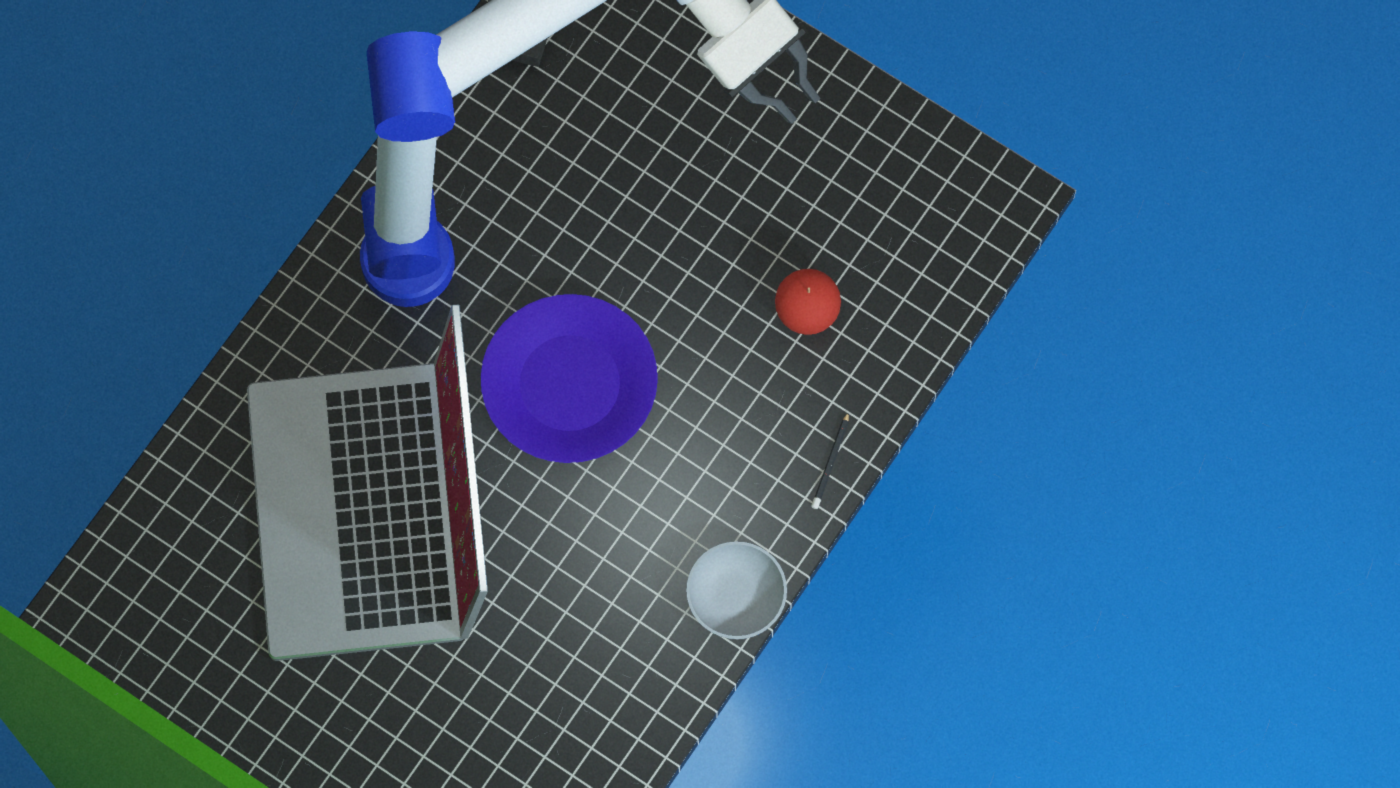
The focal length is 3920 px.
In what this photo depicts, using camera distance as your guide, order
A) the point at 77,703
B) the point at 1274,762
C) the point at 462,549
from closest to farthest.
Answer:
the point at 77,703 → the point at 462,549 → the point at 1274,762

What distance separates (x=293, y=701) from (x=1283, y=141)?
63.34 inches

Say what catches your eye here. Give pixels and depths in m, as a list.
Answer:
- bowl (736,590): 4.123 m
- pencil (830,462): 4.162 m

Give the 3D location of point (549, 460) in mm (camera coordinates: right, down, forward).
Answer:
(-159, 70, 4148)

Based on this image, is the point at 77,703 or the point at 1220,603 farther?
the point at 1220,603

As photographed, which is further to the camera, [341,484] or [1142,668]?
[1142,668]

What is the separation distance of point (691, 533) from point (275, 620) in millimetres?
447

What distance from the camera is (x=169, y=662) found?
410.6 centimetres

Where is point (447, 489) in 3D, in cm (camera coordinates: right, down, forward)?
(-26.7, 10.1, 413.3)

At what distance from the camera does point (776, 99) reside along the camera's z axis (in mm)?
3931

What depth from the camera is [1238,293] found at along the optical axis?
4.93 m

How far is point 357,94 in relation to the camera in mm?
5015

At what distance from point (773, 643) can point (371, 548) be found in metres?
0.81

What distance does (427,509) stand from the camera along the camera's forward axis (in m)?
4.14

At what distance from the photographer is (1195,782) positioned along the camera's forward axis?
4745mm

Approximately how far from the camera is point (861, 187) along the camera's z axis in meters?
4.26

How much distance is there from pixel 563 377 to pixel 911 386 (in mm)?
373

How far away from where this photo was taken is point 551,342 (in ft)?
13.80
